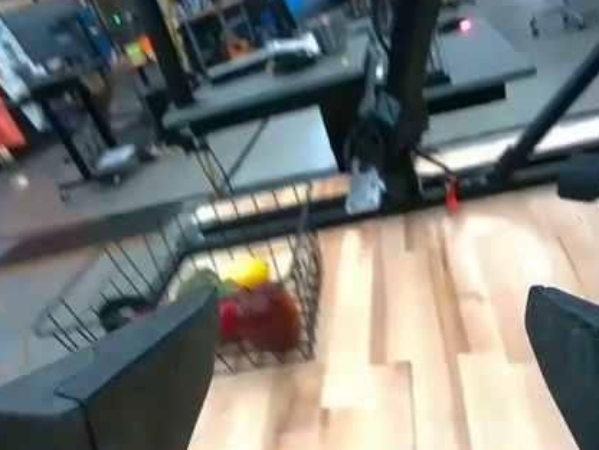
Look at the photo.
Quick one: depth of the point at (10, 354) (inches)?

95.6 in, roughly.

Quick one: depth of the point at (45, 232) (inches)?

148.7 in, roughly.

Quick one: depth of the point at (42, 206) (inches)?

171.1 in, roughly.

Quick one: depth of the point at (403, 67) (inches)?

21.5 in, roughly.

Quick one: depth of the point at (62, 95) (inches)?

165.4 in, roughly.

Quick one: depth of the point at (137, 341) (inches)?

3.1 in, roughly.

